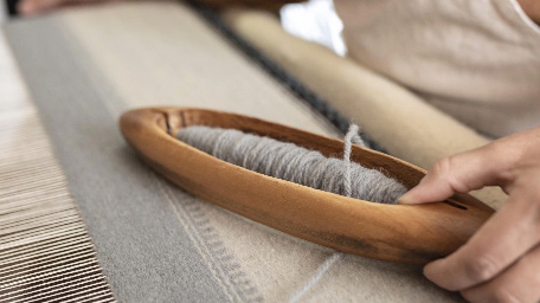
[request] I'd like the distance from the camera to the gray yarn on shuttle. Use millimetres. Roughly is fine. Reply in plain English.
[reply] In camera coordinates, the gray yarn on shuttle has a depth of 369mm.
